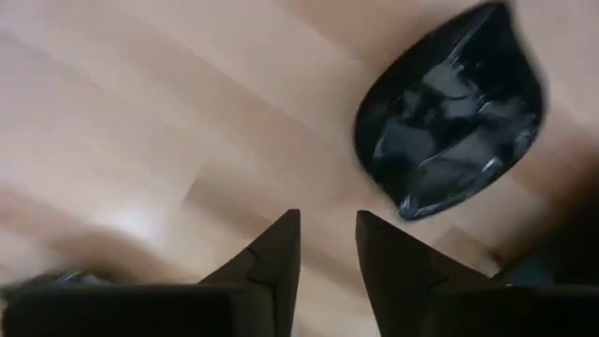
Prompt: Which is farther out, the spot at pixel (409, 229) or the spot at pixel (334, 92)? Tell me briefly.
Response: It would be the spot at pixel (409, 229).

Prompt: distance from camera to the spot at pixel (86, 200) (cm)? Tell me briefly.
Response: 19.8 centimetres.

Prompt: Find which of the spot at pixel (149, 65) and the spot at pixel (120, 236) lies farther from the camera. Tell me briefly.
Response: The spot at pixel (120, 236) is the farther one.

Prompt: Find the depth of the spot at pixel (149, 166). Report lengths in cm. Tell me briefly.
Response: About 18.6 centimetres from the camera.

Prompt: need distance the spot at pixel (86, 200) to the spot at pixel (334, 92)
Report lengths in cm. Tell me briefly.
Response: Around 17.4 centimetres, point to point.

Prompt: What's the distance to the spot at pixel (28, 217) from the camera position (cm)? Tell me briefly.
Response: Around 20.5 centimetres.

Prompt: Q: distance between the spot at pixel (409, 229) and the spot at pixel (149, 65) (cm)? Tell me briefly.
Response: The distance is about 18.3 centimetres.

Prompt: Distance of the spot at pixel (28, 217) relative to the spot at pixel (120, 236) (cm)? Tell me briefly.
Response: Around 6.2 centimetres.

